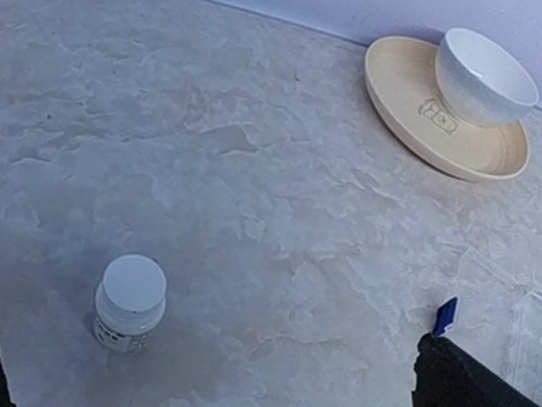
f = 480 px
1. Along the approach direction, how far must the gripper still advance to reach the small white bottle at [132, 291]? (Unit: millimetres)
89 millimetres.
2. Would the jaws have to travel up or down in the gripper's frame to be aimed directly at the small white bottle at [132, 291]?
Down.
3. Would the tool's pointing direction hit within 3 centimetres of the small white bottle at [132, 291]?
Nope
